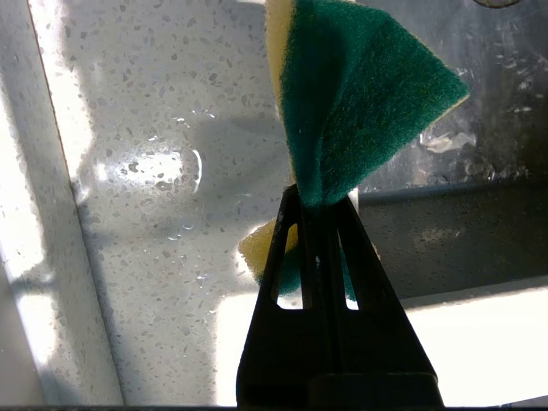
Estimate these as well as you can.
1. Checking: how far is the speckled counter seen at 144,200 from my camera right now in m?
0.200
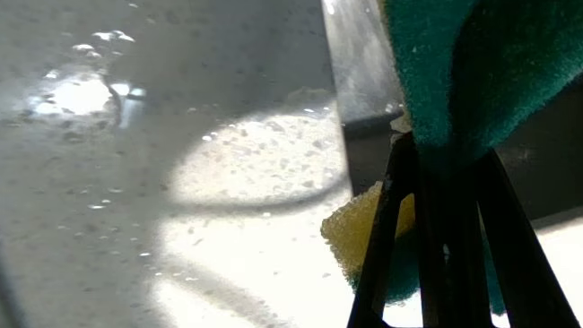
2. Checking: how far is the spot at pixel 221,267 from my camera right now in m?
0.277
